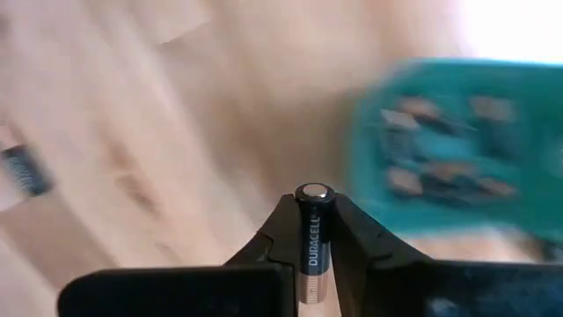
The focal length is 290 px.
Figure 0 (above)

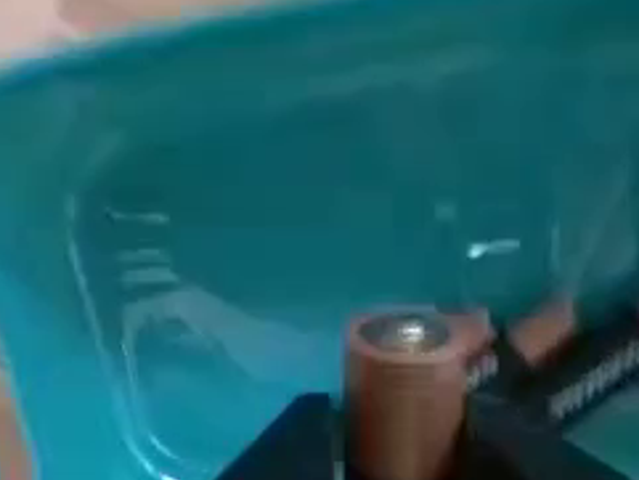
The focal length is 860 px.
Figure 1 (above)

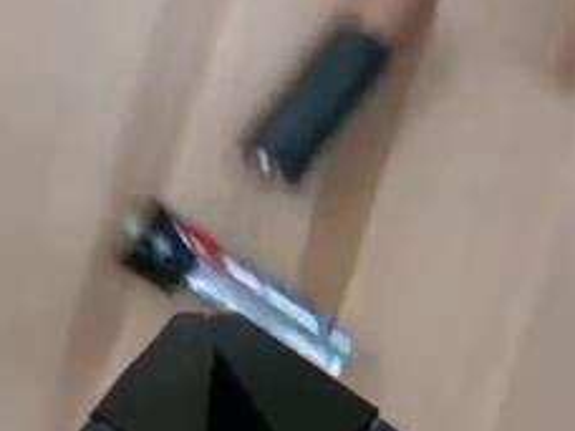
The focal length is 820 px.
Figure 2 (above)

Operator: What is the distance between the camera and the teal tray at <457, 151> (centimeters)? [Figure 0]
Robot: 21.4
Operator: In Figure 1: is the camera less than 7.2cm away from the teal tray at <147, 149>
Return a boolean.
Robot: False
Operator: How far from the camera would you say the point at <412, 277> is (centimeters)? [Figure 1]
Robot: 18.1
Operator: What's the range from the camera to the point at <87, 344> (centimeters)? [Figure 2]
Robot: 14.7
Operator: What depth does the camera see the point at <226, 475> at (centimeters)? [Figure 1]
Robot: 7.9
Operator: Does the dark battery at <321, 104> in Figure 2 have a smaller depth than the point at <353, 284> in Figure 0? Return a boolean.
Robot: False
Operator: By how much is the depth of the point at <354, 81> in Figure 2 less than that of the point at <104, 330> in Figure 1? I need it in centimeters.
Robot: 2.6
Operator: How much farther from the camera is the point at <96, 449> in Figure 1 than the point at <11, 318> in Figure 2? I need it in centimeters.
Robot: 4.4
